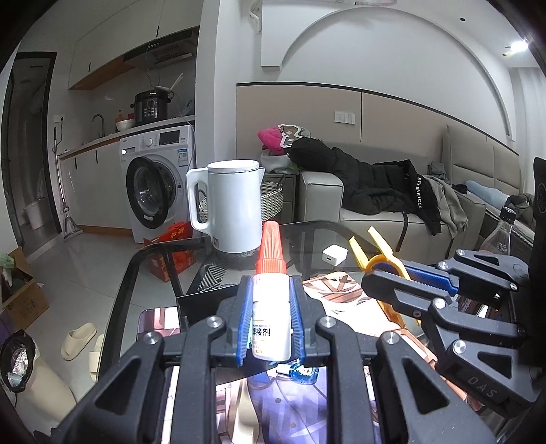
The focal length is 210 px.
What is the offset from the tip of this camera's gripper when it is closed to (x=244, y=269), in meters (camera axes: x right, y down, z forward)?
(-0.062, 0.064, 0.344)

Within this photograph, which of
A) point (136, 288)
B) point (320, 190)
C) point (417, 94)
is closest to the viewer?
point (136, 288)

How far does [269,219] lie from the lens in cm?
114.7

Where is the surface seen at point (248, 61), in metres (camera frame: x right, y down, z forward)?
(-0.195, -1.398, 1.363)

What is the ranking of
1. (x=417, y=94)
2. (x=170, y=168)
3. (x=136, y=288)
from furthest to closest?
1. (x=417, y=94)
2. (x=170, y=168)
3. (x=136, y=288)

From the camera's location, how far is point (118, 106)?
1.502 meters

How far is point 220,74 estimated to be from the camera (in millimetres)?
1047

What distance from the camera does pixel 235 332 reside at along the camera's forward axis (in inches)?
2.93

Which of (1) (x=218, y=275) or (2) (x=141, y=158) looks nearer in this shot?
(1) (x=218, y=275)

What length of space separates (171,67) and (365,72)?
5.768 ft

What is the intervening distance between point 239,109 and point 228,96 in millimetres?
247

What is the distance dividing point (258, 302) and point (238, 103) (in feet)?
5.805

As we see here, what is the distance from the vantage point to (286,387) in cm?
21.4

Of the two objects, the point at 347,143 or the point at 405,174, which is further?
the point at 347,143

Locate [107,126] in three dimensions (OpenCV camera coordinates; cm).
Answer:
(-182.4, -112.1, 158.5)

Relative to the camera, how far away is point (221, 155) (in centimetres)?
131.0

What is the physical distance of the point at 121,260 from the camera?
1.231 m

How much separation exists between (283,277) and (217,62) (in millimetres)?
1377

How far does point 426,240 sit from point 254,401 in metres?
1.273

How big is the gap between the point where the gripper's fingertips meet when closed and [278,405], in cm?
19.4

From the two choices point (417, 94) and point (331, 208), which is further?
point (417, 94)

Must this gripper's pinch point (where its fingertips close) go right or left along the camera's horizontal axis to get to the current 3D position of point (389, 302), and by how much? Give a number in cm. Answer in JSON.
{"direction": "right", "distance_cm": 6.7}

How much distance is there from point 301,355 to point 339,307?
32.2 cm

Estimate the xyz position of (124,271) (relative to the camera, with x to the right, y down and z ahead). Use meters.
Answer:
(-0.985, 0.292, 1.125)

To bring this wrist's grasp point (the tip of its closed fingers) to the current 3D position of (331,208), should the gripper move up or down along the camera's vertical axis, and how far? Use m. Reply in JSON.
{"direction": "up", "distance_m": 0.127}

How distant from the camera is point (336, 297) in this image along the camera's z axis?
0.377 metres

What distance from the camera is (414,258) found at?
107.7 centimetres
